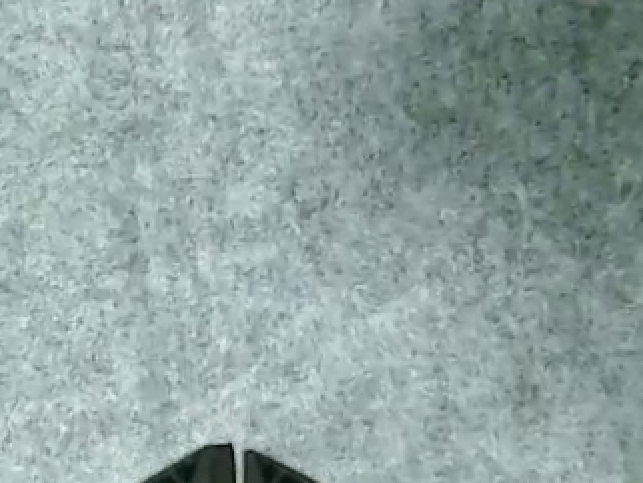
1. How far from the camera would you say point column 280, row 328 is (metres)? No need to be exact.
Looks like 0.21 metres.
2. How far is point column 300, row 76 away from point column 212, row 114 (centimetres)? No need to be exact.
2 centimetres or so.
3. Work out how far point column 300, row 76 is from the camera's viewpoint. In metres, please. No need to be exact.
Estimated at 0.20 metres.
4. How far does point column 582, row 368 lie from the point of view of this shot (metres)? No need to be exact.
The depth is 0.21 metres.
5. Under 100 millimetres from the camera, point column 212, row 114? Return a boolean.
false
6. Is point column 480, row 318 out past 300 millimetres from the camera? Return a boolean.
false
